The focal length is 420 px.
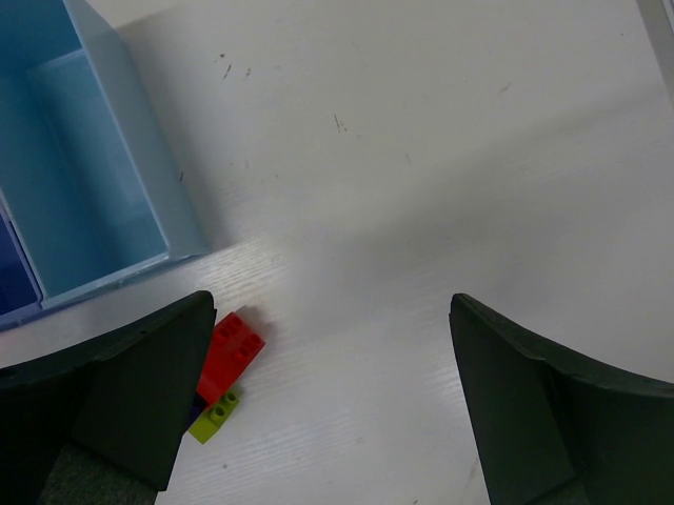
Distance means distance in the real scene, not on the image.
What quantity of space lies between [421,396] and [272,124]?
22.2 centimetres

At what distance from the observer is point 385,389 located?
29.8 centimetres

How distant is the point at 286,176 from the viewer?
11.51 inches

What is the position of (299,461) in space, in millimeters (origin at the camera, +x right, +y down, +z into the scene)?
(-34, 154, 297)

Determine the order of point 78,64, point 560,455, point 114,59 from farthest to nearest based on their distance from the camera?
point 78,64 > point 114,59 > point 560,455

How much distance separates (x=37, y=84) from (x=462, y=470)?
0.406 meters

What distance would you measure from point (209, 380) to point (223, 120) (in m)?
0.175

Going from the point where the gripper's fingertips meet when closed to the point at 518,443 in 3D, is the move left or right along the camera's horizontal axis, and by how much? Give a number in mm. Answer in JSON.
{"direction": "right", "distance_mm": 44}

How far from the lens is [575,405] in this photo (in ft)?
0.221

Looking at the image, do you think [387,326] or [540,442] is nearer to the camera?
[540,442]

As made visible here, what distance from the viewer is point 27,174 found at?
0.794 ft

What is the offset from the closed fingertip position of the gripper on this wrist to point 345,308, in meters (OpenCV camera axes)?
(0.006, 0.023, 0.146)

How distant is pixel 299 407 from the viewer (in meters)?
0.296

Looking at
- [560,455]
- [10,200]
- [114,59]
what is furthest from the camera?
[114,59]

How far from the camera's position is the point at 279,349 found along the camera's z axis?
295mm

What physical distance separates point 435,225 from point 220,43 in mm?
199

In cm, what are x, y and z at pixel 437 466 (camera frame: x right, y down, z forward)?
(6.7, 15.9, 30.0)

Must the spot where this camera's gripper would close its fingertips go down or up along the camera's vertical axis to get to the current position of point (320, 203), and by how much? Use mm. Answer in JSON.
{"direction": "up", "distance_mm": 52}

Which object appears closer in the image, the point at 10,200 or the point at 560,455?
the point at 560,455

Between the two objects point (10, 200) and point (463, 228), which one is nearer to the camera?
point (10, 200)

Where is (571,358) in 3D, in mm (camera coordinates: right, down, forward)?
(48, 23, 88)

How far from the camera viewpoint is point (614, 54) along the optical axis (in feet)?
0.973

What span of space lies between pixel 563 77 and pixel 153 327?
31.6 cm

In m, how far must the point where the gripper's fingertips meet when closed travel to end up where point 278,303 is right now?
0.152

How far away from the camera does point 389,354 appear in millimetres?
297

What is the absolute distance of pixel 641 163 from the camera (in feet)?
0.980

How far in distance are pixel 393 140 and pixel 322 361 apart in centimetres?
16.6
